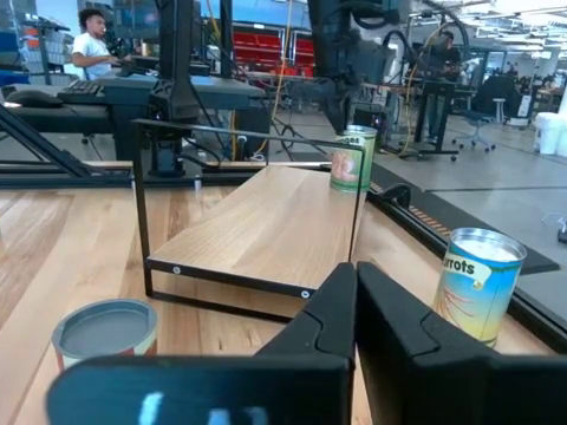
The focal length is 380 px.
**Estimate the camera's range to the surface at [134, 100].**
101.9cm.

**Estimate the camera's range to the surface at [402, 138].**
434.4cm.

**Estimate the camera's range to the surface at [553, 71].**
420.6cm.

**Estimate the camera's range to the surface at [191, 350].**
34.1cm.

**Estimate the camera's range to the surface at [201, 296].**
41.0cm.

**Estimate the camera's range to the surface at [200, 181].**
73.7cm.

